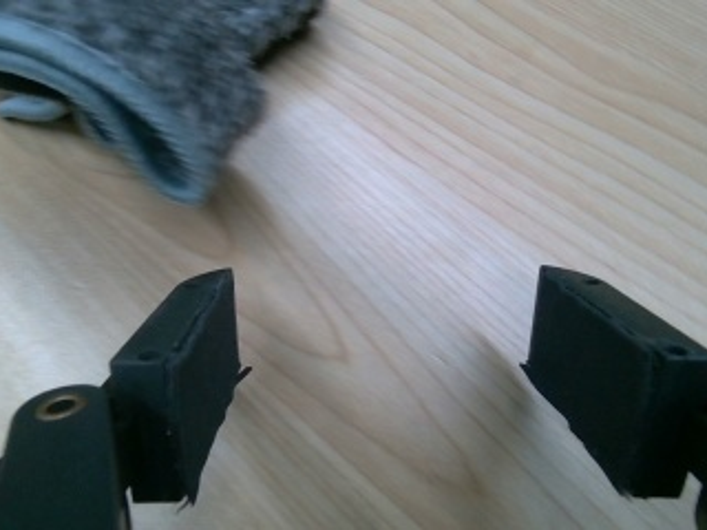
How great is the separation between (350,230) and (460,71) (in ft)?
0.230

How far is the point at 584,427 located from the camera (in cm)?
7.9

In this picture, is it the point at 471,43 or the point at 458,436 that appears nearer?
the point at 458,436

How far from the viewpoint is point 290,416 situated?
110 millimetres

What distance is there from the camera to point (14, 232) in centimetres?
12.7

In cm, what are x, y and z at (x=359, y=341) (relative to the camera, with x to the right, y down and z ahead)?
(0.1, 1.9, 11.8)

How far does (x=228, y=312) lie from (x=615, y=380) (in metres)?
0.065

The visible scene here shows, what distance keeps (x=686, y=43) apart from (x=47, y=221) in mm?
211

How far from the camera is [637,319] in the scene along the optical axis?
0.240 ft

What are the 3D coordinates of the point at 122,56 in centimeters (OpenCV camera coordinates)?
(-3.9, -3.6, 8.1)

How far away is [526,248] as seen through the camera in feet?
0.428

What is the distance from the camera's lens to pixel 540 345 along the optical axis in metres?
0.095

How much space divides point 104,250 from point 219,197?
0.033 m

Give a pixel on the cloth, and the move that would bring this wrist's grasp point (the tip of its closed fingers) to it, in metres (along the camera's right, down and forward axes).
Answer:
[151,67], offset (-0.042, -0.041, -0.030)

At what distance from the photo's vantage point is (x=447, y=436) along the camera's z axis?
0.109 metres

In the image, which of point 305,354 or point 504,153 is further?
point 504,153

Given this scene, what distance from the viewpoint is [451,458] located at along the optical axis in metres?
0.107

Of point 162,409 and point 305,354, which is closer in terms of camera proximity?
point 162,409
